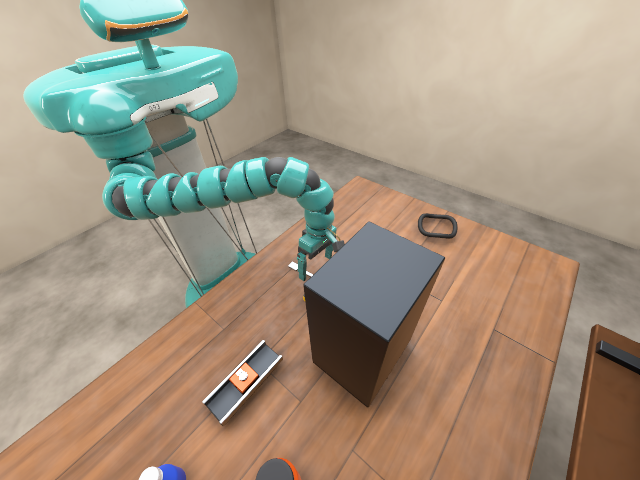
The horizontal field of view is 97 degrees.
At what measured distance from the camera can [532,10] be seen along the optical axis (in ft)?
5.402

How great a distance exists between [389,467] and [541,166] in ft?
7.598

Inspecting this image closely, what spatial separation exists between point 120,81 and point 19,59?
1.632m

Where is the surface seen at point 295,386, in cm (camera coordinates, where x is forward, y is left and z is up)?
(65.7, 5.7, -34.0)

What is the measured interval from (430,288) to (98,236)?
101.95 inches

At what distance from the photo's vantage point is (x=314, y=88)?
293.4 cm

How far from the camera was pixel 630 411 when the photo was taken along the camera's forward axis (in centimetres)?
57.8

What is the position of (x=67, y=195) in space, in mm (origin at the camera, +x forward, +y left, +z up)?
(2085, 1859, 328)

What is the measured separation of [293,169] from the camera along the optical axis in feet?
2.018

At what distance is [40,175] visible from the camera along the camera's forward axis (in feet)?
6.302

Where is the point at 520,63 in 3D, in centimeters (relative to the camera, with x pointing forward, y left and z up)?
(180.9, -128.1, 112.8)

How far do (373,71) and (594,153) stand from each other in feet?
5.580

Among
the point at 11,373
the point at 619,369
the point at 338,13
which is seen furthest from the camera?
the point at 338,13

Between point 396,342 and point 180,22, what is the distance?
3.117 feet

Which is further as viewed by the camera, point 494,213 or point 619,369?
point 494,213

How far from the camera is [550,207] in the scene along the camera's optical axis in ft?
7.097

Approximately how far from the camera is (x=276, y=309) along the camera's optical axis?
803 mm

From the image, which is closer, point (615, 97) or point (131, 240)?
point (615, 97)

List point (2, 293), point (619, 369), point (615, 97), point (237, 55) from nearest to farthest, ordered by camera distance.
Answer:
point (619, 369) → point (615, 97) → point (2, 293) → point (237, 55)

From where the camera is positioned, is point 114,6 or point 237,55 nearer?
point 114,6

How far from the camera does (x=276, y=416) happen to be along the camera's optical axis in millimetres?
615

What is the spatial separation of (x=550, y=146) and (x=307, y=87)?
222.5 cm

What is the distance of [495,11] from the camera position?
174.8 cm
